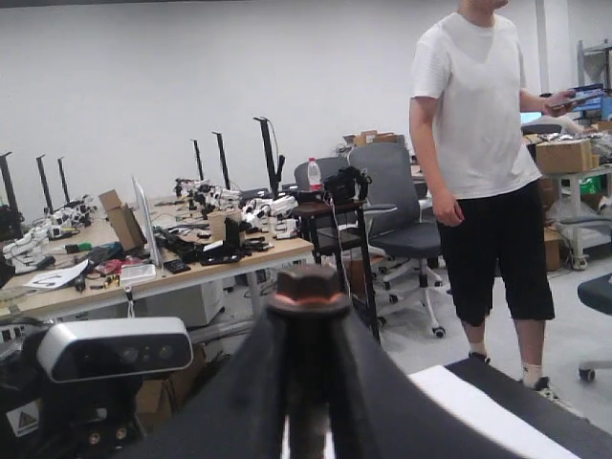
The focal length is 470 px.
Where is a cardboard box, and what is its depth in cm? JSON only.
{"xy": [121, 219], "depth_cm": 215.2}
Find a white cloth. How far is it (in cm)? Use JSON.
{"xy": [469, 64], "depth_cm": 157.4}
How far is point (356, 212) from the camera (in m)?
2.233
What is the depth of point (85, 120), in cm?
410.5
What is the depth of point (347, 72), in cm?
480.8
